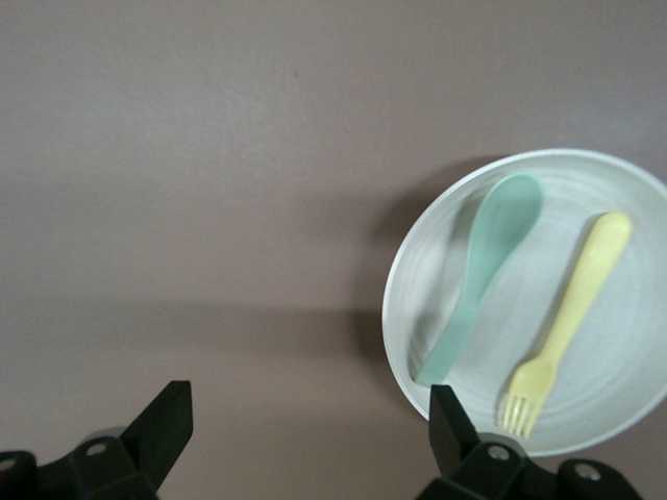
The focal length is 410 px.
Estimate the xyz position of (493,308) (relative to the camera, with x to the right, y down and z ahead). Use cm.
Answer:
(10.8, 3.7, 27.7)

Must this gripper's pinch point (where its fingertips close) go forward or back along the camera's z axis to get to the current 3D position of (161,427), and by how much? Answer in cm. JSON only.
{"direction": "back", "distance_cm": 4.0}

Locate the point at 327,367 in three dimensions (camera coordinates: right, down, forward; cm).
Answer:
(-0.6, 8.0, 28.6)

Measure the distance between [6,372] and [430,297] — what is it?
1.000 feet

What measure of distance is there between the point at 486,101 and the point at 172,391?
23.6cm

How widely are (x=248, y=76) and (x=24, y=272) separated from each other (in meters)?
0.201

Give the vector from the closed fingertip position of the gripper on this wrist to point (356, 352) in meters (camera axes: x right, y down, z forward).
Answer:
(0.025, 0.007, 0.120)

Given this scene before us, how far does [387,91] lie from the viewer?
24.9cm

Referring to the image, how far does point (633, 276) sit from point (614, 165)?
82 millimetres

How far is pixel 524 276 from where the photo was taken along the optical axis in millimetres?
272

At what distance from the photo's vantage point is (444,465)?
128mm

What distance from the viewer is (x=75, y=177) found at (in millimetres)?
259

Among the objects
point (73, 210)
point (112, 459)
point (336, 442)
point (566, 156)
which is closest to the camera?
point (112, 459)

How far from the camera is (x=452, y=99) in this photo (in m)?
0.251

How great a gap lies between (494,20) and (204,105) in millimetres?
184

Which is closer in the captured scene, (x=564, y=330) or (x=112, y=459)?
(x=112, y=459)

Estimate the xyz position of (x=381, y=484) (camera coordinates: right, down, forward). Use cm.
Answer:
(3.4, 17.6, 30.6)

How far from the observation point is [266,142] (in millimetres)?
255

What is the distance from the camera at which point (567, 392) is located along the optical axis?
0.287m

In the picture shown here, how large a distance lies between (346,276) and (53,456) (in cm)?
26.0

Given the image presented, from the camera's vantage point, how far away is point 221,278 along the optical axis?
0.273 metres

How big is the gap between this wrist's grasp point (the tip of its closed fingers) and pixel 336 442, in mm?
155

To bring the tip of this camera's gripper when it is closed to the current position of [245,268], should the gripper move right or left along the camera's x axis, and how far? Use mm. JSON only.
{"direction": "left", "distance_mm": 51}

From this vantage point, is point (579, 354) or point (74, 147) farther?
point (579, 354)

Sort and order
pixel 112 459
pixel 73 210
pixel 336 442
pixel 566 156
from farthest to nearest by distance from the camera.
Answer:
pixel 336 442 → pixel 73 210 → pixel 566 156 → pixel 112 459

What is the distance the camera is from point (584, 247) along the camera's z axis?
0.264m
